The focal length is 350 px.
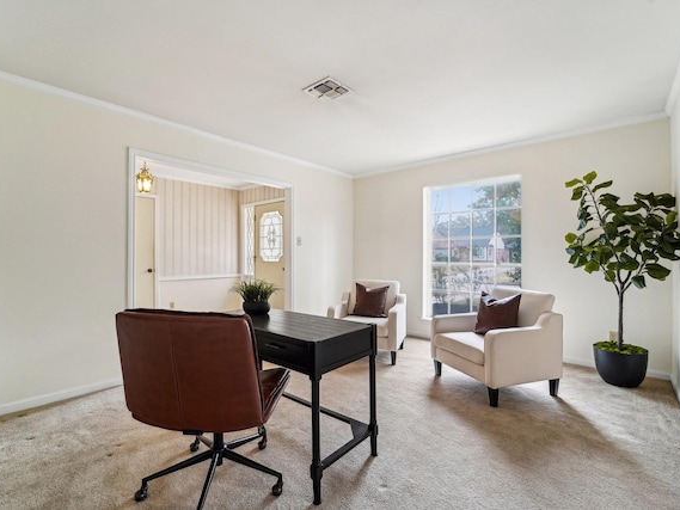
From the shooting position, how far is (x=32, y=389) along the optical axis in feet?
8.54

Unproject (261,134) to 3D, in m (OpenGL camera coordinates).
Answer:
(-0.85, 1.30, -3.74)

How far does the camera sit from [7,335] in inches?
98.2

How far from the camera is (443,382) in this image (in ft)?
10.6

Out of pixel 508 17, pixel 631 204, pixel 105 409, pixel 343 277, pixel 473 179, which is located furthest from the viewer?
pixel 343 277

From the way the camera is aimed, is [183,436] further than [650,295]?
No

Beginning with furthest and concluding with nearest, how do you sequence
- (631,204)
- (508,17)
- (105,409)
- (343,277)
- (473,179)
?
(343,277)
(473,179)
(631,204)
(105,409)
(508,17)

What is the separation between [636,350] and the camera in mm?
3105

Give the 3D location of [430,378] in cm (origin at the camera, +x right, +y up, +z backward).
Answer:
(86, -116, -334)

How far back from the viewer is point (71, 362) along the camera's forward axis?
2783 millimetres

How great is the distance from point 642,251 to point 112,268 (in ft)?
15.4

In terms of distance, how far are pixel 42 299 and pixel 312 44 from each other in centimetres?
273

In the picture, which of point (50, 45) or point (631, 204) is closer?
point (50, 45)

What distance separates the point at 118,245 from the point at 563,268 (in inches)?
174

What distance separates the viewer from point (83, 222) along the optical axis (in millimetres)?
2843

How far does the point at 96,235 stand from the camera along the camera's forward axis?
2917 mm

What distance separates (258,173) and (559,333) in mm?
3489

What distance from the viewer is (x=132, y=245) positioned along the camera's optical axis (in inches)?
123

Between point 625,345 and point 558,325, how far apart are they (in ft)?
2.72

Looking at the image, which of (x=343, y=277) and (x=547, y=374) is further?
(x=343, y=277)

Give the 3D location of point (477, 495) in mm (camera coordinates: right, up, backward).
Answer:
(667, -1168, -1722)

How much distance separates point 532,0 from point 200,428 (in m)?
2.63

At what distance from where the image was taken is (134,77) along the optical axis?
8.31ft
